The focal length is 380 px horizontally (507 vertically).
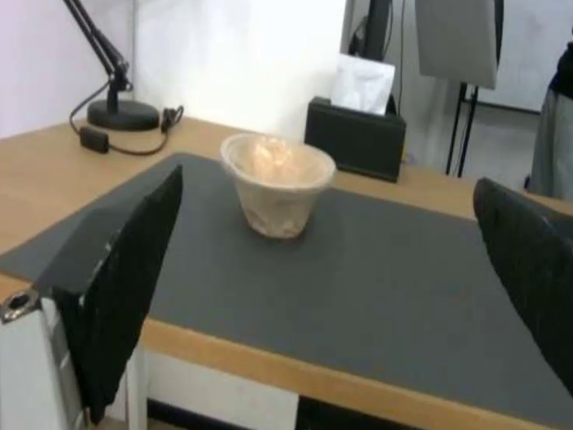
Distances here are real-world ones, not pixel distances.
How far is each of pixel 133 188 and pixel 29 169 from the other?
0.158 metres

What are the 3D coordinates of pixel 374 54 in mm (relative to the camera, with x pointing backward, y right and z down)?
(-990, 237, -324)

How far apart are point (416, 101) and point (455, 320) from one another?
9.286 ft

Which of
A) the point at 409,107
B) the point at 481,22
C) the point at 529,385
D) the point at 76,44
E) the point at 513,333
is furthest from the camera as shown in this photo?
the point at 409,107

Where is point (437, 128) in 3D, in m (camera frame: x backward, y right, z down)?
(-2.988, 1.225, -0.524)

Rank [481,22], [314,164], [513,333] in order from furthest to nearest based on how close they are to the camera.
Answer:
1. [481,22]
2. [314,164]
3. [513,333]

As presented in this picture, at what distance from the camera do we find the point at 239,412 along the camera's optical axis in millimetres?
1201

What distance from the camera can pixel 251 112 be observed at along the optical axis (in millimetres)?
950

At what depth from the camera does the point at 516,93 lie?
2.541 metres

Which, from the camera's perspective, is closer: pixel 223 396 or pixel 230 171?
pixel 230 171

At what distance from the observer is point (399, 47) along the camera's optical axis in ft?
9.500

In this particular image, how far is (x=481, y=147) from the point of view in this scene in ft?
9.173

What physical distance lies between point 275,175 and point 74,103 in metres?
0.734

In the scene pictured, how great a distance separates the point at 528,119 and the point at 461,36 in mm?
1265

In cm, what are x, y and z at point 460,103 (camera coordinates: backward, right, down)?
(-259.7, 123.0, -58.9)

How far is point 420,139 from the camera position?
3.034 m

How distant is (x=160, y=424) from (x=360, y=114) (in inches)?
38.58

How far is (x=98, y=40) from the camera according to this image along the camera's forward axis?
0.785 metres

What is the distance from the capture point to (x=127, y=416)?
1.197 meters

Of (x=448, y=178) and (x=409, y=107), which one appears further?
(x=409, y=107)

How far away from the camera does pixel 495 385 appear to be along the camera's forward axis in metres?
0.322

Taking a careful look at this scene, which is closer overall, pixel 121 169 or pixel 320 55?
pixel 121 169

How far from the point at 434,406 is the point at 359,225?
26.8 cm
